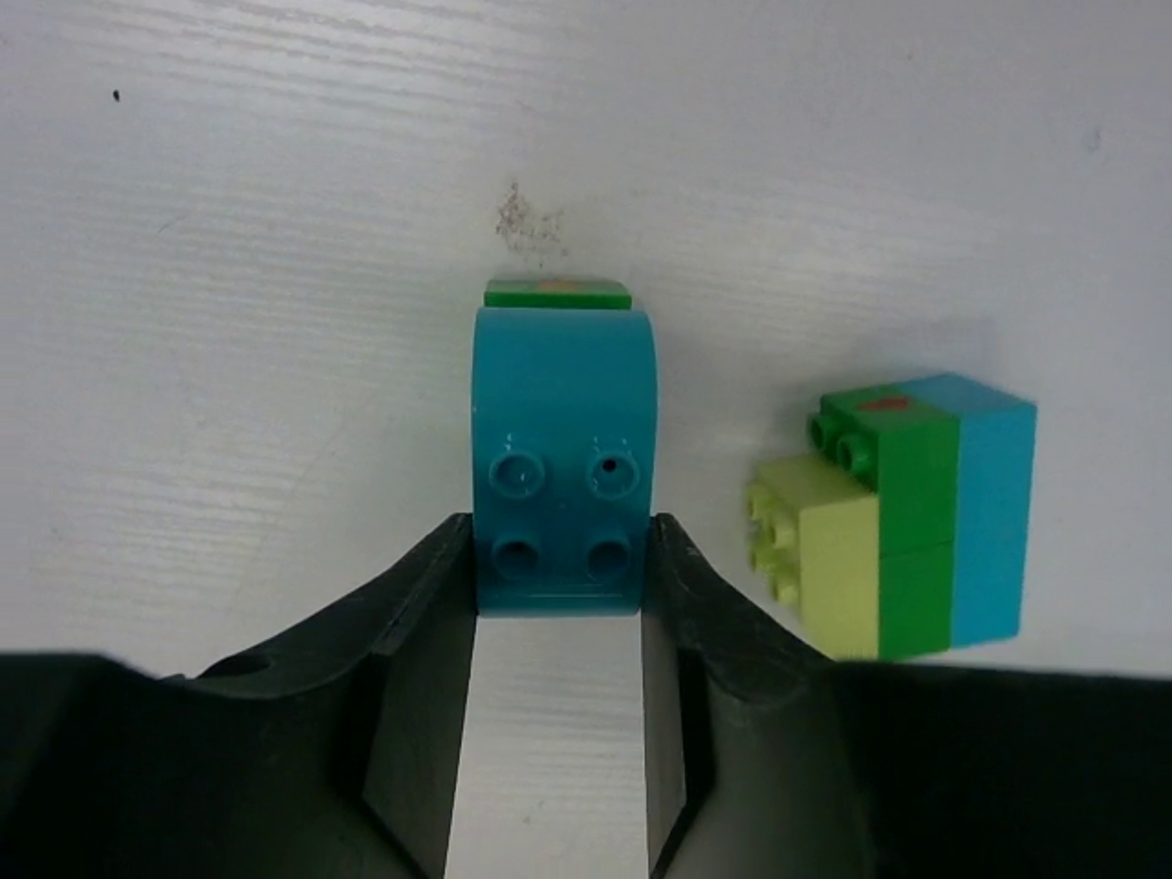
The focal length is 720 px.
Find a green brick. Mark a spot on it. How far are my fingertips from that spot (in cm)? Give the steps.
Where the fingertips would meet: at (552, 532), depth: about 14.9 cm
Green brick: at (557, 293), depth: about 15.3 cm
Ahead = object depth - fingertip depth = 15.3 - 14.9 = 0.4 cm
Right of the fingertips: about 0.1 cm
Down from the fingertips: about -5.1 cm
Total distance = sqrt(ahead^2 + right^2 + down^2) = sqrt(0.4^2 + 0.1^2 + (-5.1)^2) = 5.1 cm
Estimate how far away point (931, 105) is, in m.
0.164
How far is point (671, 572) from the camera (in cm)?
10.9
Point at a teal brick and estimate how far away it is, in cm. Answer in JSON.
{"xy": [559, 458], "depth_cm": 12.6}
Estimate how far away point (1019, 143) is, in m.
0.169
